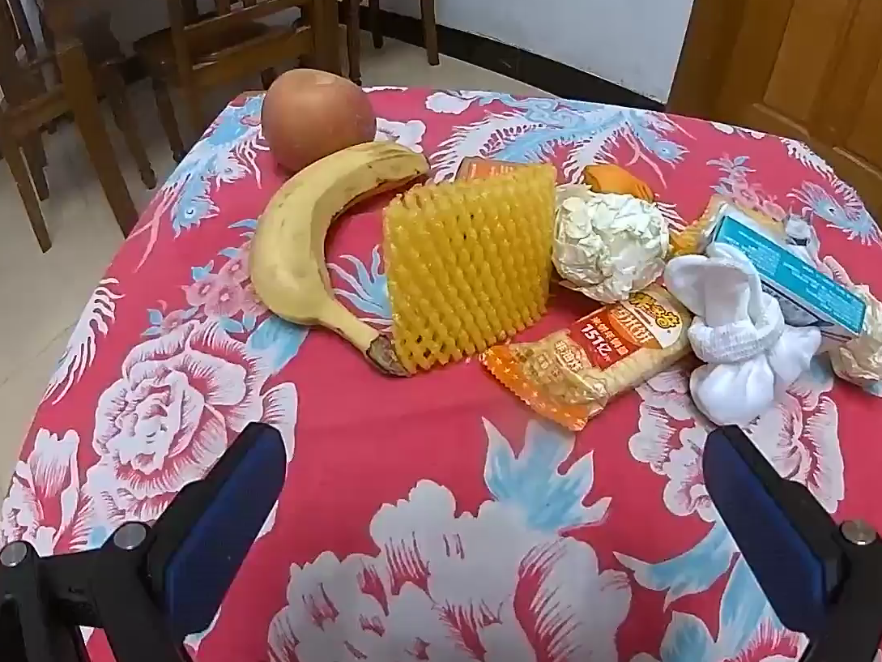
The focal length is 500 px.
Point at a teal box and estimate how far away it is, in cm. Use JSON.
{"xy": [819, 301], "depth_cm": 19.7}
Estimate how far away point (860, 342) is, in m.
0.205
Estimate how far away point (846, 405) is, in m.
0.217
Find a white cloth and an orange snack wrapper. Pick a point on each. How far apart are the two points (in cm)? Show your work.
White cloth: pixel (747, 349), depth ~ 19.2 cm
Orange snack wrapper: pixel (567, 375), depth ~ 20.1 cm
Gap in the image plane ~ 7.8 cm
Depth gap = 20.1 - 19.2 = 0.9 cm
Straight-line distance = sqrt(gap in the image plane**2 + depth gap**2) = sqrt(7.8**2 + 0.9**2) = 7.9 cm
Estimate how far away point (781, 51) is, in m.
1.264
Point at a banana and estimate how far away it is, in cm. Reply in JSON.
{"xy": [288, 265], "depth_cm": 21.7}
